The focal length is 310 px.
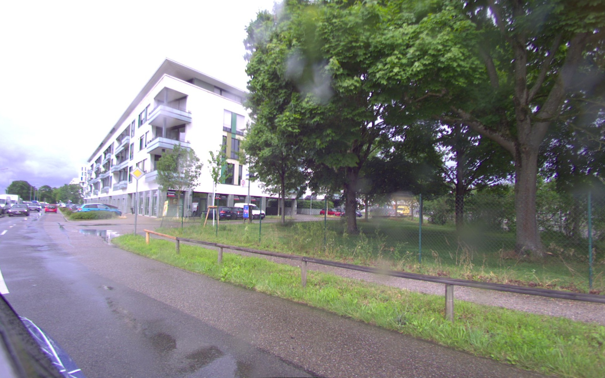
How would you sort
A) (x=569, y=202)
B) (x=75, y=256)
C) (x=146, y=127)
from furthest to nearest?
1. (x=146, y=127)
2. (x=569, y=202)
3. (x=75, y=256)

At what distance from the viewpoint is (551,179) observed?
23.0 m

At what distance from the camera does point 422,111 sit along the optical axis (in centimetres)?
675

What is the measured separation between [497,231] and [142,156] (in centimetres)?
4161

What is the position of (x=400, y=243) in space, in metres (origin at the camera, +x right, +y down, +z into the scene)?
(4.75, 2.50, 14.50)

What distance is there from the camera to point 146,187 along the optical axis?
39310 mm

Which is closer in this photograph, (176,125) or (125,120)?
(176,125)

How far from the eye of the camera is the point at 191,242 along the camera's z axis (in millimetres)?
13006

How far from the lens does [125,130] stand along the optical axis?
183 ft

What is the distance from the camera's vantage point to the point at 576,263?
8.87 meters

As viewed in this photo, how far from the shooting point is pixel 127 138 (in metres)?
50.9

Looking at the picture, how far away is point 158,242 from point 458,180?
66.0 ft

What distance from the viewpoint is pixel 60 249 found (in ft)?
32.6

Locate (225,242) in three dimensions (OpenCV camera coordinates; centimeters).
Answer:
(-287, 209, 1253)

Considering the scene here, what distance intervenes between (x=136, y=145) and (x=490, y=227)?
151 ft

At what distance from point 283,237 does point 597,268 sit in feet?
36.8

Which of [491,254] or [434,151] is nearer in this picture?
[491,254]

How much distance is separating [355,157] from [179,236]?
10279 mm

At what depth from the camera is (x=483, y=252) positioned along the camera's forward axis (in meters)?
11.2

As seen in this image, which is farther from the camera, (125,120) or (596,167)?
(125,120)

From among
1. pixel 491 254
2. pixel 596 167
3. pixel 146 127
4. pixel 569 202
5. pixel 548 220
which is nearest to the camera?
pixel 491 254

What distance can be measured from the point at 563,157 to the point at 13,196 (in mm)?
71900

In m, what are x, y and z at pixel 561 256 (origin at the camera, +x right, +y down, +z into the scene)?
(8.06, 2.03, 9.59)
